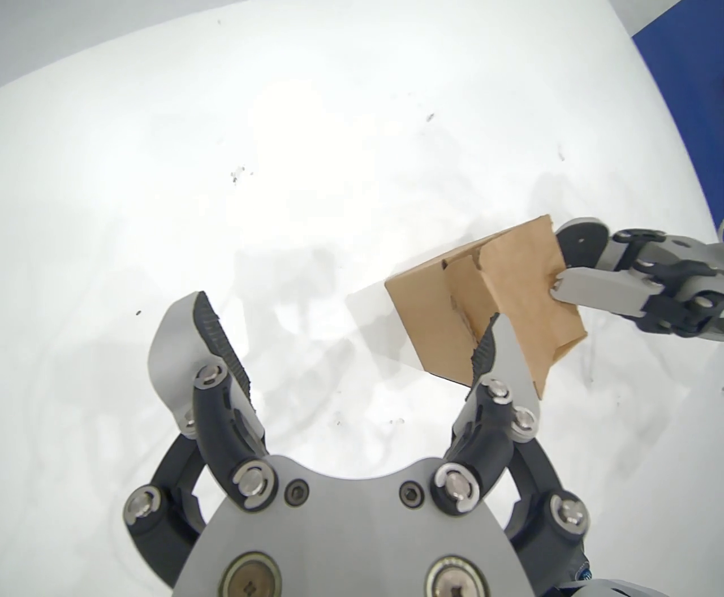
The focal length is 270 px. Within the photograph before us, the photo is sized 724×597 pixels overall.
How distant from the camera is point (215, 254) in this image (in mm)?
185

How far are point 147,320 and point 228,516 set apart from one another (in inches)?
6.36

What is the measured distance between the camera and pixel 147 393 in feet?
0.553

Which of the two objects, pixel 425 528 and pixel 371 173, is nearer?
pixel 425 528

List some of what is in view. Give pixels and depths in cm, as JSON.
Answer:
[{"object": "carton", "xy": [440, 317], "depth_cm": 17.1}]

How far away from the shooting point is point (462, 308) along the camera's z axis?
0.149 metres

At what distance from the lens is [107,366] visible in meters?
0.163

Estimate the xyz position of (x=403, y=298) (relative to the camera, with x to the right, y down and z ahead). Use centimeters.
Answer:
(3.8, -0.5, 20.1)

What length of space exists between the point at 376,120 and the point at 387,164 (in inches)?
1.54

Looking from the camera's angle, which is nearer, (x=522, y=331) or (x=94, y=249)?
(x=522, y=331)

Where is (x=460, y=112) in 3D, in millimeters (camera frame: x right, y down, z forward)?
(102, -182, 247)

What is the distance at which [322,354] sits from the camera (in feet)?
0.657

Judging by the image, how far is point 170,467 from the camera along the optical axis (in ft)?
0.251

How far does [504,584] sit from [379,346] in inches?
6.56

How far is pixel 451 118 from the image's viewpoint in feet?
0.799

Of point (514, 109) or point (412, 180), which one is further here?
point (514, 109)

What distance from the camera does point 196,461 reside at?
7.9 cm

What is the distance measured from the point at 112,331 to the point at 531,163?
0.386m
